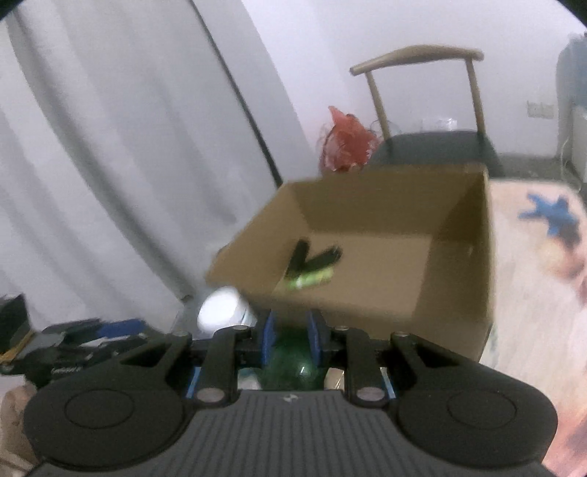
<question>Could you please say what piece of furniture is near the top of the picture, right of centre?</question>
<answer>It is a chair with a curved wooden backrest and a dark seat.</answer>
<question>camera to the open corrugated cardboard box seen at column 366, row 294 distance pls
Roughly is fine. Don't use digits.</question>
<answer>fourteen inches</answer>
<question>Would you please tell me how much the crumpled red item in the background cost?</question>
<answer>I'm sorry, but I can't tell from the photo how much it cost.</answer>
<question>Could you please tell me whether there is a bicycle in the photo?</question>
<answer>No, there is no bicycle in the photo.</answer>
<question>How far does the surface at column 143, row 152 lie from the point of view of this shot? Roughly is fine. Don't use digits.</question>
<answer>forty inches</answer>
